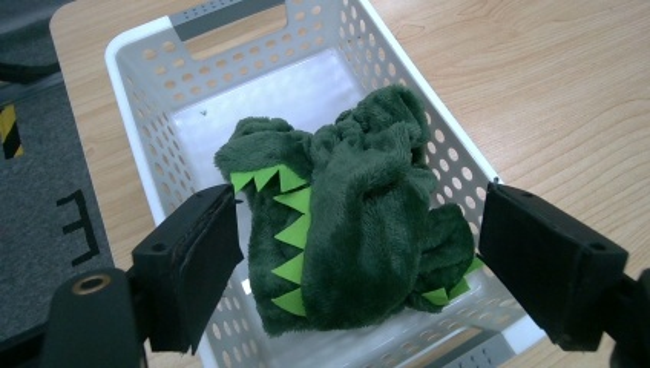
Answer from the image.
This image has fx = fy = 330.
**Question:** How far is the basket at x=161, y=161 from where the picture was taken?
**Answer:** approx. 20.6 centimeters

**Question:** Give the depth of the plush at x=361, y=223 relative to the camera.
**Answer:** approx. 14.4 centimeters

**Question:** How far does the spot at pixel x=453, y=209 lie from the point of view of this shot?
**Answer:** approx. 20.3 centimeters

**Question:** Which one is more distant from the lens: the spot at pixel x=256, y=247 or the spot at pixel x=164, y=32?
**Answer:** the spot at pixel x=164, y=32

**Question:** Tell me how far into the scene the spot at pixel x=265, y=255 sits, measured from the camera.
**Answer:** approx. 16.7 centimeters

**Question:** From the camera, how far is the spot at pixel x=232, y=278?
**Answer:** approx. 22.9 centimeters

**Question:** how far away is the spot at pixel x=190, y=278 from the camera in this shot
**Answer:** approx. 6.9 centimeters

